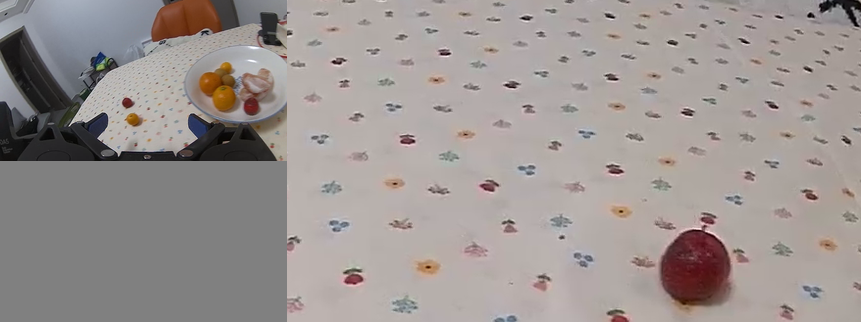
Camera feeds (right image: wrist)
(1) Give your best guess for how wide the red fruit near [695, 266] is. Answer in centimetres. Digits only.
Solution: 2.6
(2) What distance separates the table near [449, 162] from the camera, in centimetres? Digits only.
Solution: 29.2
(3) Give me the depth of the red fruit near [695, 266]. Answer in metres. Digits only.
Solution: 0.248
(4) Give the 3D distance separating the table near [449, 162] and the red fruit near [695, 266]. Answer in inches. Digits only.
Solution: 4.4
